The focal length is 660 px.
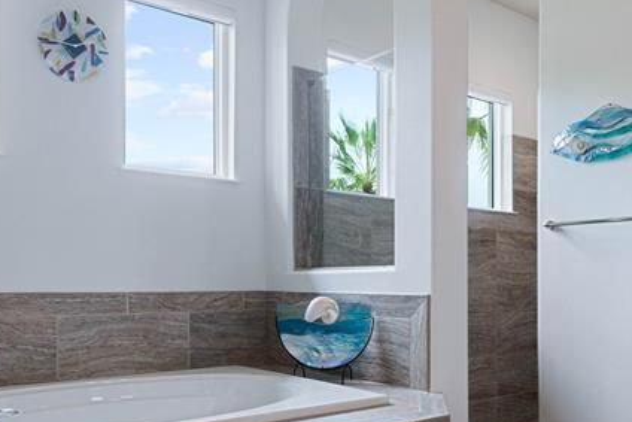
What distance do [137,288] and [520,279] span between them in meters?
2.56

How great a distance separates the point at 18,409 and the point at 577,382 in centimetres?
234

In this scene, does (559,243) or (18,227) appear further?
(559,243)

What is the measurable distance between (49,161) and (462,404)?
72.0 inches

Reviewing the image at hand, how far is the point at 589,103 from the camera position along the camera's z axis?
3.04 m

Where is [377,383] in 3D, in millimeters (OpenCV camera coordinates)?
(237, 661, 2408)

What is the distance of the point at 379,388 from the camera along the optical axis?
2.30 meters

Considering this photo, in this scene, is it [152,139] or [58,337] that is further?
[152,139]

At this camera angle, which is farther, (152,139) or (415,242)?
(152,139)

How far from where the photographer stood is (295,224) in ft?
10.0

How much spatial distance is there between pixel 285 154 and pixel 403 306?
107 centimetres

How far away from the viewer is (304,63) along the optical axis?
320 centimetres

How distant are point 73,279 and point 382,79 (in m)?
1.47

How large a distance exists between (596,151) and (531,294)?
1592 mm

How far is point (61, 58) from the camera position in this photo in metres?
2.71

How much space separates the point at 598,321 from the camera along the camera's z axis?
2883mm

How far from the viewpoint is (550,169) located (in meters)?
3.16

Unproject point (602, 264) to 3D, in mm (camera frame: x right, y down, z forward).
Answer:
(1298, 252, 2899)

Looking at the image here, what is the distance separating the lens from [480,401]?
153 inches

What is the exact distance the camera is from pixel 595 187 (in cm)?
297

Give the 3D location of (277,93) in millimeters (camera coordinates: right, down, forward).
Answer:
(-168, -527, 3206)
